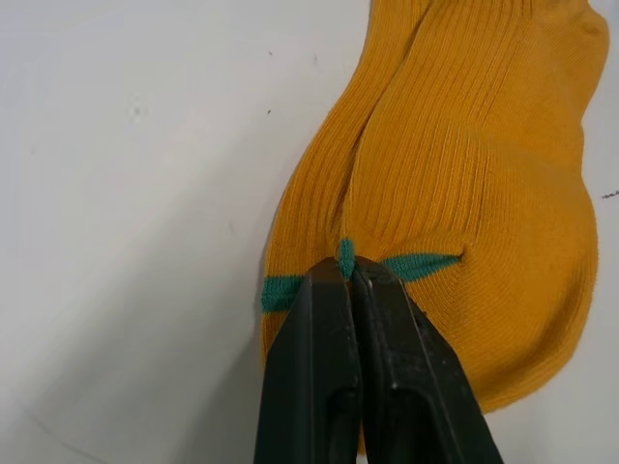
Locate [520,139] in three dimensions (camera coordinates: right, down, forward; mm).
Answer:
(75, -33, 134)

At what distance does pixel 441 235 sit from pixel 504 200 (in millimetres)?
24

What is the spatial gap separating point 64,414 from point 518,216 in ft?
0.44

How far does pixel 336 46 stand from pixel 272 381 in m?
0.14

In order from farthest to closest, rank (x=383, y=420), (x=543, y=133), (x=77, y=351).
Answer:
(x=543, y=133) > (x=77, y=351) > (x=383, y=420)

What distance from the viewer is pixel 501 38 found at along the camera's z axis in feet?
0.48

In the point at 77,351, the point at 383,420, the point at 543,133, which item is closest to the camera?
the point at 383,420

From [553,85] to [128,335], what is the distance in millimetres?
170

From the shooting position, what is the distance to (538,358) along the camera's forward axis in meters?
0.10

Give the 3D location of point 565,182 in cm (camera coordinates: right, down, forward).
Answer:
(8.9, -1.7, 13.1)

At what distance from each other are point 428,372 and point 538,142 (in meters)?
0.11

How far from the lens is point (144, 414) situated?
9.2 centimetres

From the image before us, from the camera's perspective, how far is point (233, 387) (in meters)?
0.10

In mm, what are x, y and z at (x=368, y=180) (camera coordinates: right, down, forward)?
(18, -15, 115)

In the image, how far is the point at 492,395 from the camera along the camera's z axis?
101mm

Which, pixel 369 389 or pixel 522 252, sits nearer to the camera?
pixel 369 389

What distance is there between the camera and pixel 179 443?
9.1cm

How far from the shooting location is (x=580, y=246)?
0.391ft

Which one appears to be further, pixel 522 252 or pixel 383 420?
pixel 522 252

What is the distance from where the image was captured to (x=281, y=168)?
126 millimetres

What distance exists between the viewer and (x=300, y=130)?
13.5 centimetres

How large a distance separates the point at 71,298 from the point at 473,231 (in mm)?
114

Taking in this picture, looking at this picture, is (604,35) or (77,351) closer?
(77,351)
